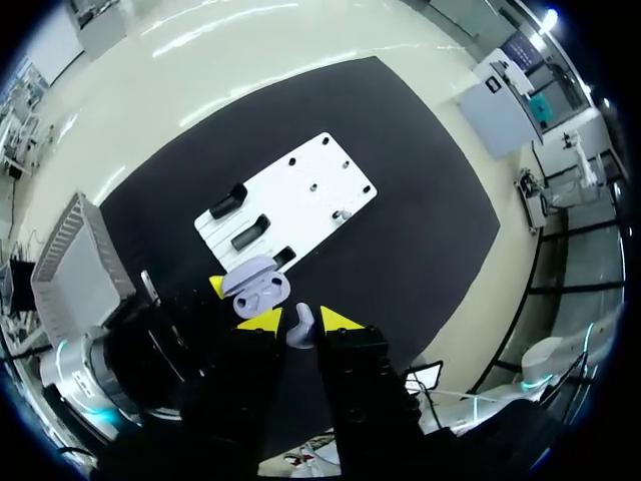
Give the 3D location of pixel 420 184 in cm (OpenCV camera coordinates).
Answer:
(24.7, -10.8, 41.4)

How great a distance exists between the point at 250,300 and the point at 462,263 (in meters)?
0.48

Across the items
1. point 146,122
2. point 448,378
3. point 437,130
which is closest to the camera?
point 146,122

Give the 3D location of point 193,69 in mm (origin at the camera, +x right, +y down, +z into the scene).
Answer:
(-285, -409, 349)

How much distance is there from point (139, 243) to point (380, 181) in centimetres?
47.4

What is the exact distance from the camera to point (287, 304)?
0.33m

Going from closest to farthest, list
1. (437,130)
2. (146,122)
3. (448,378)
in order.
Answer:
1. (146,122)
2. (437,130)
3. (448,378)

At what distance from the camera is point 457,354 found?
0.91 meters

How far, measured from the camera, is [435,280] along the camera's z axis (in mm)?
387

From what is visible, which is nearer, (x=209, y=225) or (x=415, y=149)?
(x=209, y=225)

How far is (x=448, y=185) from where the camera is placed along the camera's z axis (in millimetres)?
433

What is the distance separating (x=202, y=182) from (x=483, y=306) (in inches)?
63.45

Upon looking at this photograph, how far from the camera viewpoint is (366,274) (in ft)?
1.18

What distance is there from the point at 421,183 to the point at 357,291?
27.5 cm

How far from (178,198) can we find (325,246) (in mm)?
272

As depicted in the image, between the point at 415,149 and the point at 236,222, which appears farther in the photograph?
the point at 415,149

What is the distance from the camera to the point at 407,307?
36.6cm

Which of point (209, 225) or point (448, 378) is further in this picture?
point (448, 378)

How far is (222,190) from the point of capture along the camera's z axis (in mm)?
338

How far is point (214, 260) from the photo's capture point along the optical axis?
31.9 cm

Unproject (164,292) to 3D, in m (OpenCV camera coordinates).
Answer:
(-0.246, 0.100, 0.293)

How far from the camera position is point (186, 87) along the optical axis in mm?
348

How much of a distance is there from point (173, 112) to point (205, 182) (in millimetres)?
206
